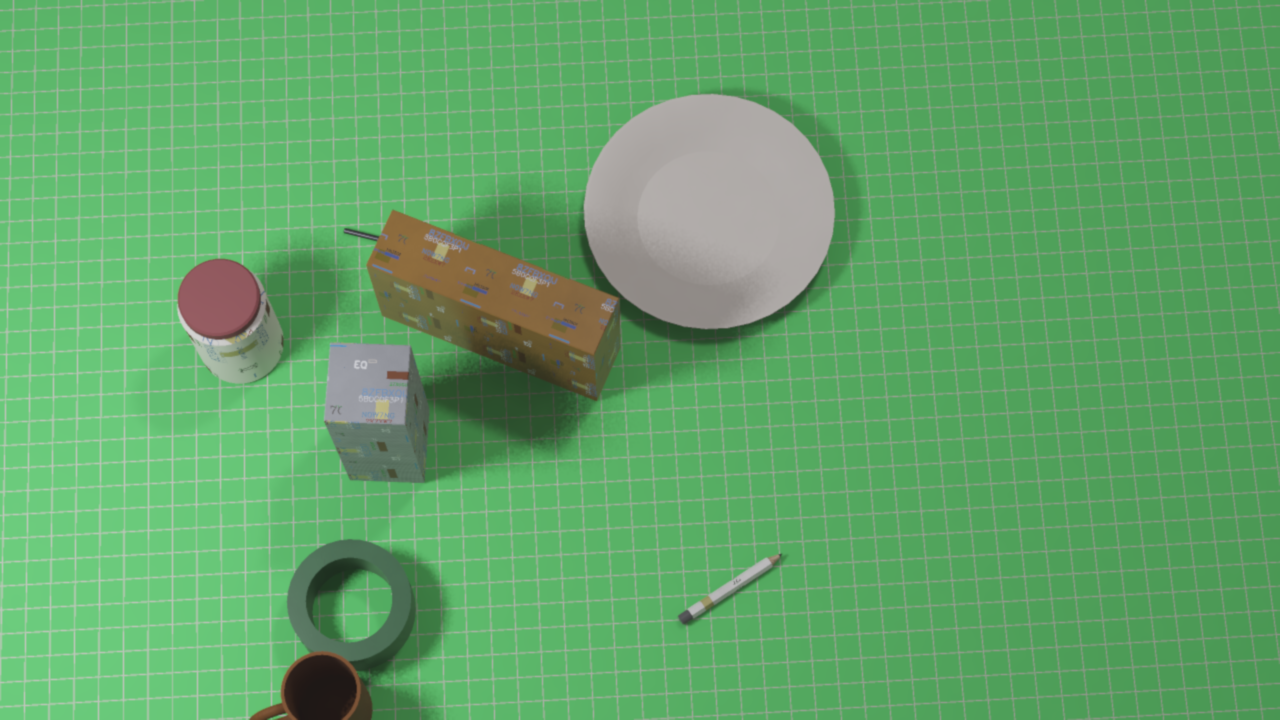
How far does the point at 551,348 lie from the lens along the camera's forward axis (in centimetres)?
219.9

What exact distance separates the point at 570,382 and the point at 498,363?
0.078 m

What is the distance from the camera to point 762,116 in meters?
2.362

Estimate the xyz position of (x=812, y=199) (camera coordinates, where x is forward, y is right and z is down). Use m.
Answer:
(2.342, 0.162, -0.150)

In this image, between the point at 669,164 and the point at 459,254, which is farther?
the point at 669,164

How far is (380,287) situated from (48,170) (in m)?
0.372

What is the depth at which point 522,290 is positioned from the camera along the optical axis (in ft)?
7.161

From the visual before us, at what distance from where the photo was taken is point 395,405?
209.6 cm

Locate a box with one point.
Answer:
[377, 412]

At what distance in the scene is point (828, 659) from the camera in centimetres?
222.9

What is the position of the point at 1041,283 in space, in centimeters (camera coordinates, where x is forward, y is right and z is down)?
(233.5, 37.5, -7.1)

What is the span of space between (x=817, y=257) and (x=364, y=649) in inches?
21.68

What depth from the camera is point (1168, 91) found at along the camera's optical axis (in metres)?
2.393

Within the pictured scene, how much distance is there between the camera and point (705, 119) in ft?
7.770

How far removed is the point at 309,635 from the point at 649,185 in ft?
1.746

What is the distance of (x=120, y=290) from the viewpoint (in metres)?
2.334

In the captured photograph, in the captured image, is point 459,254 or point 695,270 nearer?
point 459,254
